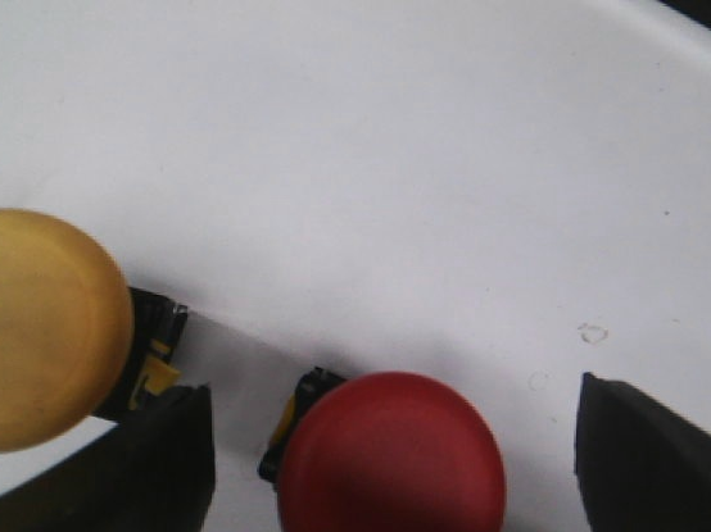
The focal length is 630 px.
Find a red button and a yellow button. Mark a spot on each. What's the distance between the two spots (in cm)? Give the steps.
Red button: pixel (390, 490), depth ≈ 10.4 cm
Yellow button: pixel (40, 327), depth ≈ 9.8 cm
Offset in the image plane ≈ 6.0 cm
Depth offset = 10.4 - 9.8 = 0.6 cm
Total distance = sqrt(offset in the image plane^2 + depth offset^2) = sqrt(6.0^2 + 0.6^2) = 6.0 cm
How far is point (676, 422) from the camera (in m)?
0.093
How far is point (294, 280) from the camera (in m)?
0.181
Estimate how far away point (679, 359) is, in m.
0.200
